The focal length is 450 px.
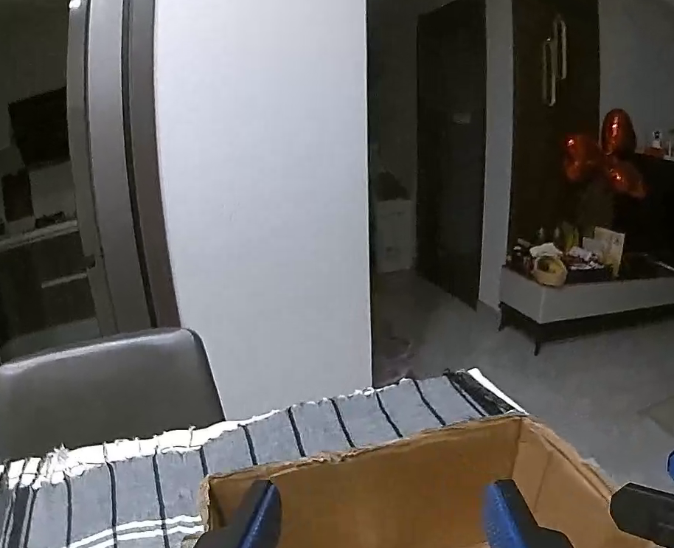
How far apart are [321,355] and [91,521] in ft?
3.585

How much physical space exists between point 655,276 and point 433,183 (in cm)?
169.0

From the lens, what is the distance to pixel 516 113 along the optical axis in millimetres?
2225

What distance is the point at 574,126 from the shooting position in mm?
2303

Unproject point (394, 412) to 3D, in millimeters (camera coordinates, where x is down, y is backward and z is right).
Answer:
(180, -567, 75)

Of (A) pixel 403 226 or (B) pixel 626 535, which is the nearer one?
(B) pixel 626 535

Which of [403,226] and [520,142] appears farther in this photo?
[403,226]

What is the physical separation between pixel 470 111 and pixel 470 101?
6.9 cm

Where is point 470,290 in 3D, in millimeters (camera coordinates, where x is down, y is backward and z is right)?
(92, -2917, 880)

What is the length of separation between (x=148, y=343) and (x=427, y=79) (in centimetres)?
309.9

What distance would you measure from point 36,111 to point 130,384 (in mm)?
3248

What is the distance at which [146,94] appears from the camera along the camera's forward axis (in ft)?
3.611

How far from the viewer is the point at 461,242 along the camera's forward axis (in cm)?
297.5

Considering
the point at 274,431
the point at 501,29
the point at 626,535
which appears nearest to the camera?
the point at 626,535

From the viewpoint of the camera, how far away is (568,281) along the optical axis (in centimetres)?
214.1

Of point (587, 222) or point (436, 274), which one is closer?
point (587, 222)

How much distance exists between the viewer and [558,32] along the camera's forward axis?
2.080 metres

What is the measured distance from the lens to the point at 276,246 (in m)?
1.319

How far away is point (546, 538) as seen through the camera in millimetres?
77

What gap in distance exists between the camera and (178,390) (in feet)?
1.945

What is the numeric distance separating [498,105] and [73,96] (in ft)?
6.922

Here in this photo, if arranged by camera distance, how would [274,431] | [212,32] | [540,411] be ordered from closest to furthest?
[274,431] → [212,32] → [540,411]

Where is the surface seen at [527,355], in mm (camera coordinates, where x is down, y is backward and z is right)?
(404, -2225, 1008)
